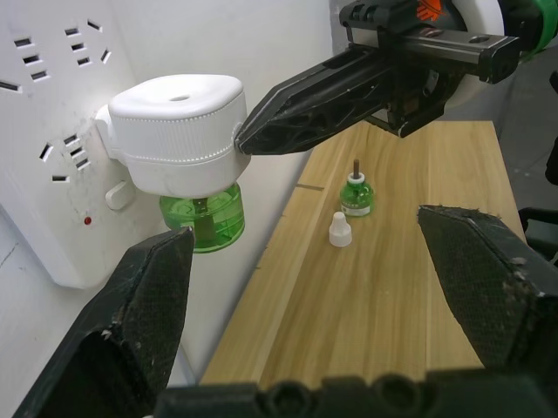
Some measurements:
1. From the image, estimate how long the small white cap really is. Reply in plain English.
About 42 mm, I think.
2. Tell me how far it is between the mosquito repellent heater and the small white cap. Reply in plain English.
I get 301 mm.
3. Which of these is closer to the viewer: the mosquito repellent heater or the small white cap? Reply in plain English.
I'd say the mosquito repellent heater.
